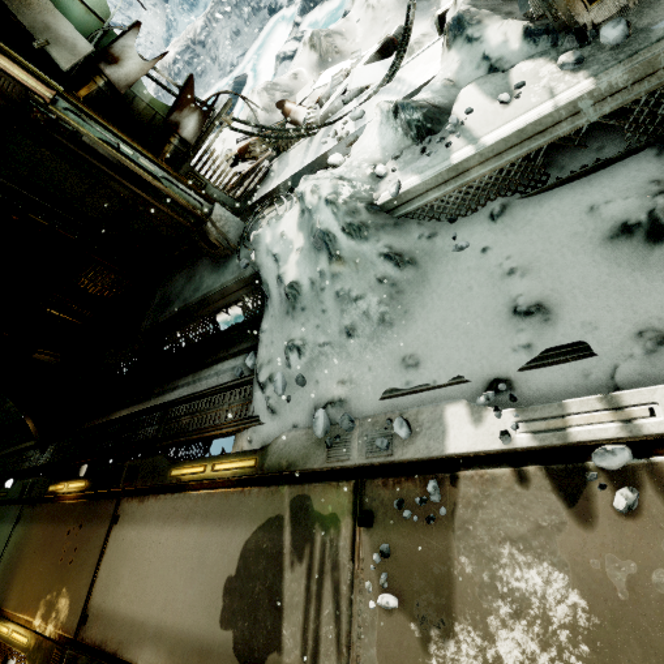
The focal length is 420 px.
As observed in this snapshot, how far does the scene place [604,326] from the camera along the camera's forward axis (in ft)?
7.21

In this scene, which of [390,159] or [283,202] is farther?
[283,202]

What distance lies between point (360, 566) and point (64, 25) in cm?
494

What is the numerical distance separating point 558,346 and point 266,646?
2675 mm

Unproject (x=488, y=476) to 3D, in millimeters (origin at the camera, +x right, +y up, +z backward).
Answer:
(870, -798, -2328)

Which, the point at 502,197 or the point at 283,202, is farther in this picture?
the point at 283,202

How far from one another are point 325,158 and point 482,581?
12.5 feet

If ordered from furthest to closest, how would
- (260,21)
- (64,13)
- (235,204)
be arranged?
1. (260,21)
2. (235,204)
3. (64,13)

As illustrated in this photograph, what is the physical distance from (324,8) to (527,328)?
458 inches

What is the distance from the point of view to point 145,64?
408 centimetres

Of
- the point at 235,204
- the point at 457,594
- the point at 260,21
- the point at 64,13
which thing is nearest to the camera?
the point at 457,594

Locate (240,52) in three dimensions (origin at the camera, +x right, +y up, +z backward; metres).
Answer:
(-3.12, 9.58, -14.03)

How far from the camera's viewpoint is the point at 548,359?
2.33m

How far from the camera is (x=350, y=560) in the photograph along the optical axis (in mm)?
2690

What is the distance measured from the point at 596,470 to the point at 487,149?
2072 mm

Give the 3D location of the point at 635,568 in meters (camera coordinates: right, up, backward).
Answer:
(1.28, -0.99, -1.77)

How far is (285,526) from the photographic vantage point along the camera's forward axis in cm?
317

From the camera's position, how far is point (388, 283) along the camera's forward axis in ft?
10.5

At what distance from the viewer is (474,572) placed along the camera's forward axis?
2.18 m

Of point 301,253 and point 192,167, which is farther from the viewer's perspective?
point 192,167

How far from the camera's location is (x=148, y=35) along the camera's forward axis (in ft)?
85.3

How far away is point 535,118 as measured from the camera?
8.49 ft

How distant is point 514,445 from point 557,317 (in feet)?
2.52
